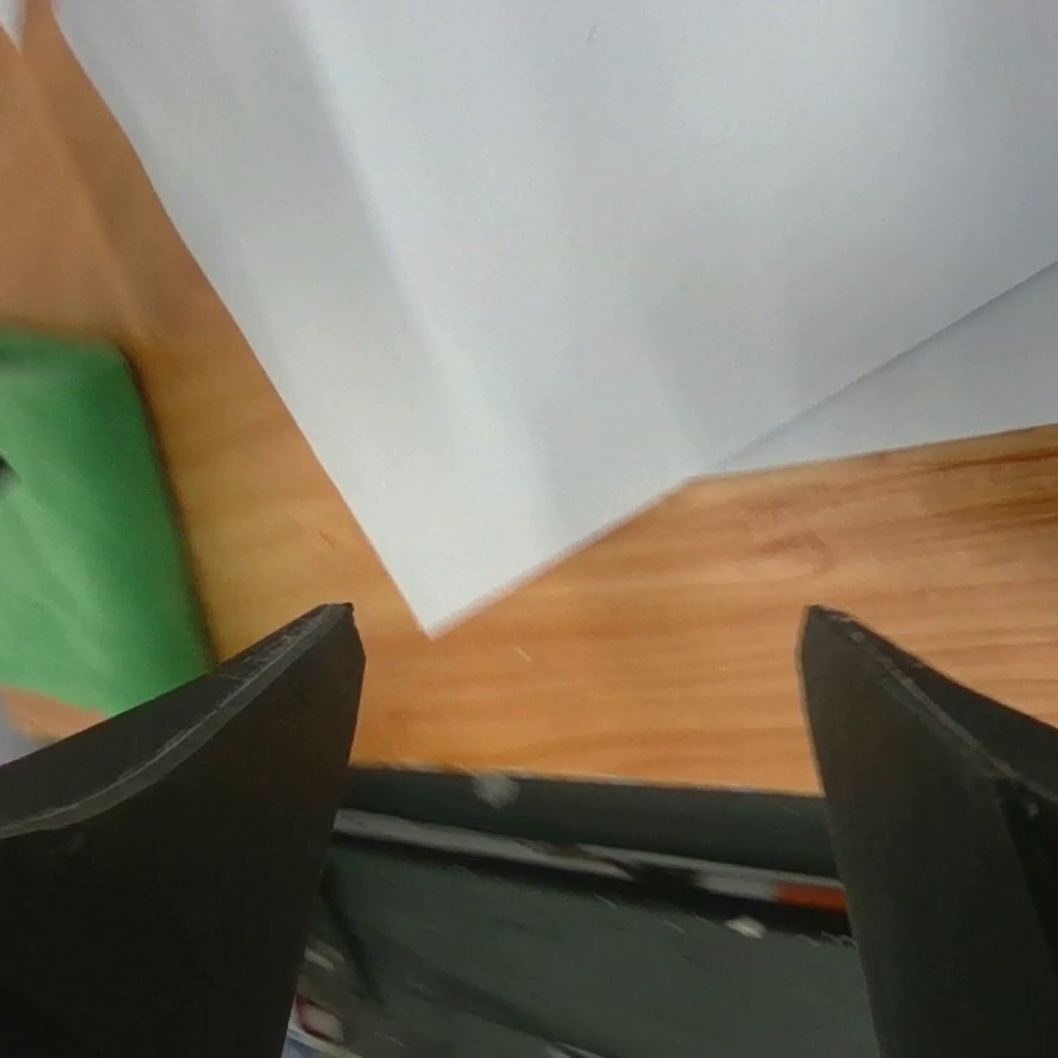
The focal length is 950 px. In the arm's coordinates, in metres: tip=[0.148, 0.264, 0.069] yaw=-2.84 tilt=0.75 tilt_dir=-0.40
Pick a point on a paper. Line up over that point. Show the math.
Paper: at (575, 225)
Spot straight below the gripper: (746, 515)
Gap right in the picture: about -0.041 m
Gap up in the picture: about 0.055 m
Picture right, in the arm's axes = (cos(yaw), sin(yaw)) = (cos(-2.84), sin(-2.84)) = (-0.955, -0.297)
Picture up, in the arm's axes = (-sin(yaw), cos(yaw)) = (0.297, -0.955)
Move = gap right * picture right + gap up * picture up = -0.041 * (-0.955, -0.297) + 0.055 * (0.297, -0.955) = (0.055, -0.040) m
Target = tip + move = (0.148, 0.264) + (0.055, -0.040) = (0.203, 0.224) m
Length of the move = sqrt(0.055^2 + (-0.040)^2) = 0.068 m
Lined up to begin with (within 0.02 m)? 0.068 >= 0.02, so no
